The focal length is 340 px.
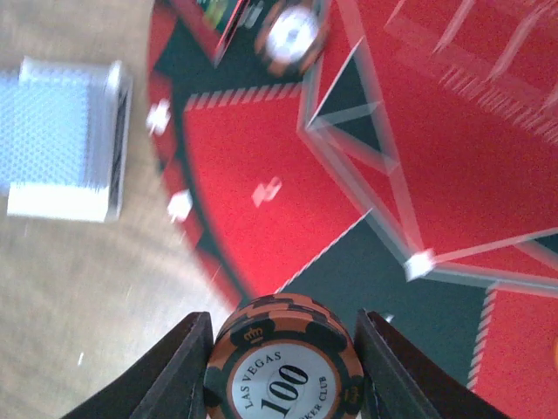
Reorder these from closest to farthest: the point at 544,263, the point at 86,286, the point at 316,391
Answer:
the point at 316,391 → the point at 544,263 → the point at 86,286

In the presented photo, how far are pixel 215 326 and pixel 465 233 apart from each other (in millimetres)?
167

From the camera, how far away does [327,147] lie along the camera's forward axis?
214mm

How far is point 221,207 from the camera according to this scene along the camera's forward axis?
0.218m

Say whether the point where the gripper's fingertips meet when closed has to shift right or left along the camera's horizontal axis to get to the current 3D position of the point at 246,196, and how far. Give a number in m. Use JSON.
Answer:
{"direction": "left", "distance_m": 0.021}

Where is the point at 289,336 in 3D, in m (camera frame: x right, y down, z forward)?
(0.003, 0.030, 0.079)

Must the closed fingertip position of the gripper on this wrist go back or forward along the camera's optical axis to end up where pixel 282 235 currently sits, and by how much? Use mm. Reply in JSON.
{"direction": "forward", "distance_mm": 120}

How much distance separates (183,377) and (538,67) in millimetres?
255

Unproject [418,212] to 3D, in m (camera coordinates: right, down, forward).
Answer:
(0.087, 0.002, 0.209)

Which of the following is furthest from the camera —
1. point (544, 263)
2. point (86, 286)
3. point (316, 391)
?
point (86, 286)

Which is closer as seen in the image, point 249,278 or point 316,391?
point 316,391

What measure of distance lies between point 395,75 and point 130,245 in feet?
0.665

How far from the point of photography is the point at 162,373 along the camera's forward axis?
6.1 centimetres

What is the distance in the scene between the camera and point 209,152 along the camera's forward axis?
0.720 feet

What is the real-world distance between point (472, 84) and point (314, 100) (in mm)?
98

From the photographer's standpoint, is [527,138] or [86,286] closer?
[527,138]

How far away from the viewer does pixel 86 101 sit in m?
0.186

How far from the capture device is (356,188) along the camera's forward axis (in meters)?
0.212

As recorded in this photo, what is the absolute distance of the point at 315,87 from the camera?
215mm

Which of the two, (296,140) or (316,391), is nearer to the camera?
(316,391)

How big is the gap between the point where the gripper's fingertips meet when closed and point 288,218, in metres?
0.123

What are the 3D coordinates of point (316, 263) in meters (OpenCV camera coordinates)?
(0.025, 0.034, 0.213)

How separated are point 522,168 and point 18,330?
34.4cm

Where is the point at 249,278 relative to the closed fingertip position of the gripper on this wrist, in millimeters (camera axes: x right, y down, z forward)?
(-19, 10, 121)

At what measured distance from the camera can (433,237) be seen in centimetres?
20.8

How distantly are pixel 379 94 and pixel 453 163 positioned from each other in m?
0.063

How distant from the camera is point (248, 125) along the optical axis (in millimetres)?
218
